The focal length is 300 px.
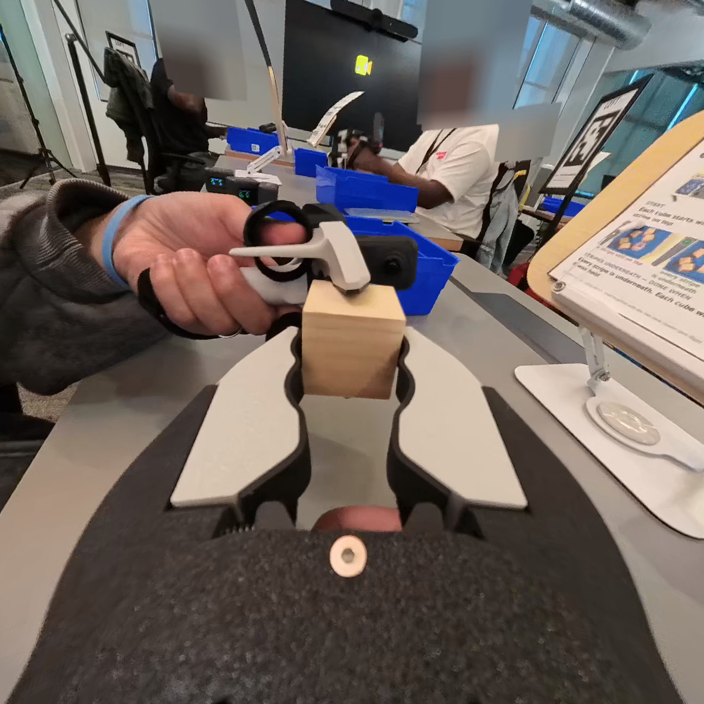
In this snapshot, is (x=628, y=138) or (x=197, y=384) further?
(x=628, y=138)

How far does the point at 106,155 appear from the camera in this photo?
3.690m

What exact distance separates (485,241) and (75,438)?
4.736 feet

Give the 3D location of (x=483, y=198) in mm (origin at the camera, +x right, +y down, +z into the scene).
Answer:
(558, -654, 1258)

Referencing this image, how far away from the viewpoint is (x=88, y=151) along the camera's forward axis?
378.7 centimetres

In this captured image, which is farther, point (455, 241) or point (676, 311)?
point (455, 241)

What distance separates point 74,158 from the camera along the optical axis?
3.712 m

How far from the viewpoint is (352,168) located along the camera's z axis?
1.204m

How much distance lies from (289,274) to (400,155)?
15.660 ft

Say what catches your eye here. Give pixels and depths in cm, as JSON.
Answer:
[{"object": "grey table", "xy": [476, 335], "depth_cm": 48.3}]

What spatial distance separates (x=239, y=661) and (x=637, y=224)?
1.392 ft

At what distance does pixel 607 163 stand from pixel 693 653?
276.09 inches

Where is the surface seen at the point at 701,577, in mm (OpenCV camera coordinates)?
(267, 172, 226)

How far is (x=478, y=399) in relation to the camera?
87 mm

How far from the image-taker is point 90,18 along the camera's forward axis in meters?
3.276

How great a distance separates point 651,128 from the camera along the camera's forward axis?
4.653 metres

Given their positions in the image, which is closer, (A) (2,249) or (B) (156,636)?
(B) (156,636)

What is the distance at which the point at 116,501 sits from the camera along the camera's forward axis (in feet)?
0.199
